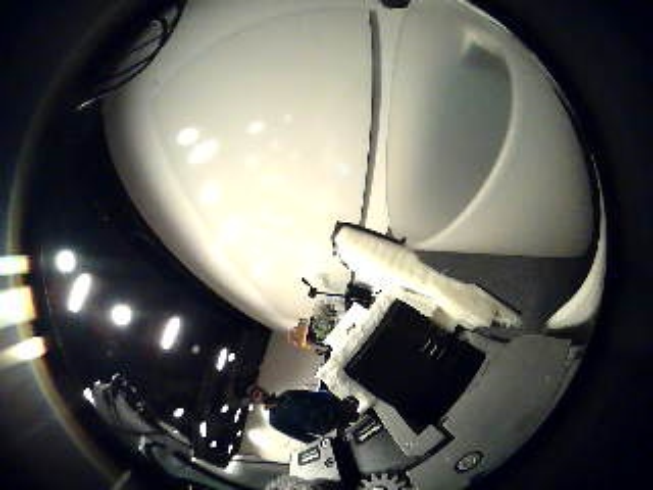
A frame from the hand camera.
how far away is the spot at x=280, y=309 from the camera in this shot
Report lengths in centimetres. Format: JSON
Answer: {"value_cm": 247.4}
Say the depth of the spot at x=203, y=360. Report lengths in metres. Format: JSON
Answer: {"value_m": 2.682}
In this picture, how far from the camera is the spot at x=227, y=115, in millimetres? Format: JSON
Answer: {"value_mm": 470}
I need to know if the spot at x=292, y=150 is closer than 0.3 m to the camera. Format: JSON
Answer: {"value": false}
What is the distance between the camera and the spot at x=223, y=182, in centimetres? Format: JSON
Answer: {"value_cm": 77.5}
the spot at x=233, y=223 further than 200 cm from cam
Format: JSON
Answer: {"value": false}
